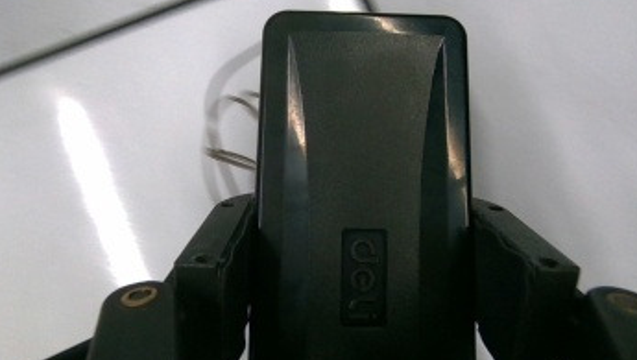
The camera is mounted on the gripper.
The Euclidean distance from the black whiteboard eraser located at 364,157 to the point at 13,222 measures 10.3 cm.
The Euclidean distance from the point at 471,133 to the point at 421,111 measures 5.4 cm.
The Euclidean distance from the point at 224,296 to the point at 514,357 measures 4.9 cm.
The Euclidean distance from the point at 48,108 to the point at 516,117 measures 14.5 cm.
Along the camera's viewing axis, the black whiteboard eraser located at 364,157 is 8.0 cm out.
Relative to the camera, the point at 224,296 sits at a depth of 6.3 cm.
